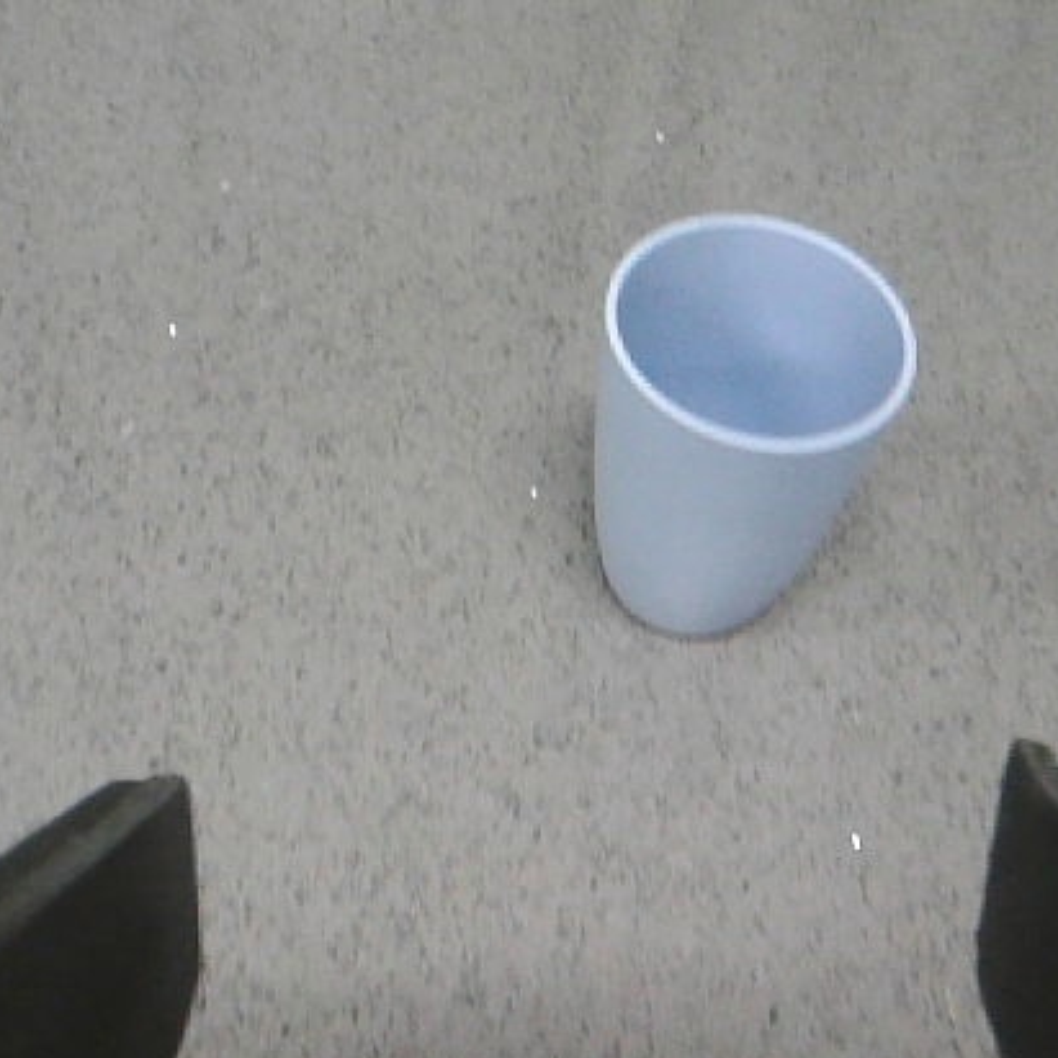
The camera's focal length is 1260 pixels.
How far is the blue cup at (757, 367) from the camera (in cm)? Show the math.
Actual size ~ 11.6 cm
Edges: (736, 626), (770, 218)
Apparent size = sqrt((770 - 736)**2 + (626 - 218)**2) = 409 px
Depth = focal length * actual size / apparent size = 1260 * 11.6 / 409 = 35.7 cm
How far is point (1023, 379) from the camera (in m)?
0.462
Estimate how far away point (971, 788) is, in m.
0.364
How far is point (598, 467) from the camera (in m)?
0.344
